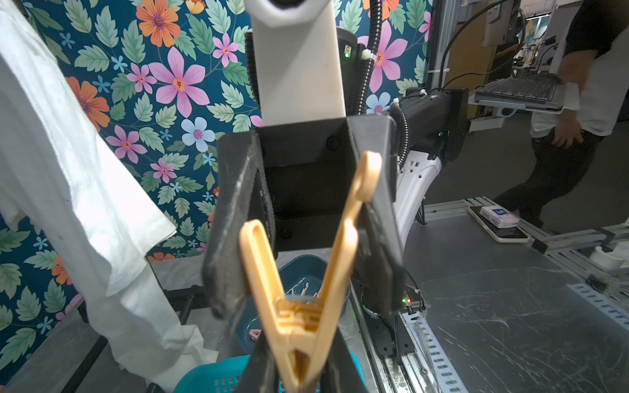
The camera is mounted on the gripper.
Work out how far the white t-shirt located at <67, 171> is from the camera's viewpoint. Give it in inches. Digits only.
6.4
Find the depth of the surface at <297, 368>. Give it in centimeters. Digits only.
7.0
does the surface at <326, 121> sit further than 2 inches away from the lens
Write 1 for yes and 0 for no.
1
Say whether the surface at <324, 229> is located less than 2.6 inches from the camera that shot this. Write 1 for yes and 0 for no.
0
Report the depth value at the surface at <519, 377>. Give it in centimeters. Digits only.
37.0
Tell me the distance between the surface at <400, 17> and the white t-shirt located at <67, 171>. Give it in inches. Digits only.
26.4
